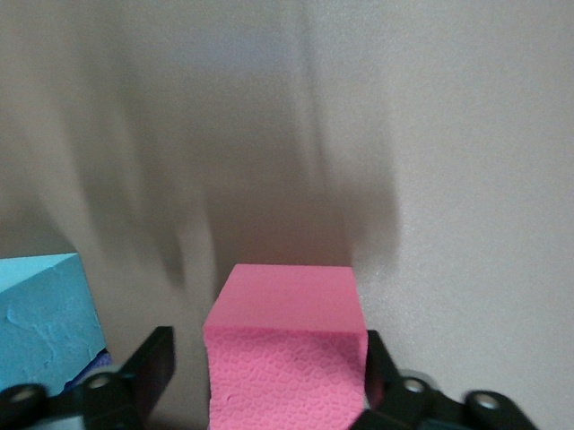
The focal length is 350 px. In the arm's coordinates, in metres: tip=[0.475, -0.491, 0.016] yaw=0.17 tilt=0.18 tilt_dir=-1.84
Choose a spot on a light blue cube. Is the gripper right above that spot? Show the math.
Light blue cube: pixel (40, 313)
Going straight down, the gripper lands at: (268, 350)
Error right in the image ≈ -0.104 m
Error up in the image ≈ 0.022 m
Image right, in the arm's axes = (cos(yaw), sin(yaw)) = (cos(0.17), sin(0.17)) = (0.986, 0.169)
Image up, in the arm's axes = (-sin(yaw), cos(yaw)) = (-0.169, 0.986)
Move = error right · image right + error up · image up = -0.104 · (0.986, 0.169) + 0.022 · (-0.169, 0.986) = (-0.106, 0.004) m
Target = tip + move = (0.475, -0.491) + (-0.106, 0.004) = (0.369, -0.487) m
Distance to move = √((-0.106)² + 0.004²) = 0.106 m
Lined up (within 0.02 m)? 0.106 ≥ 0.02, so no
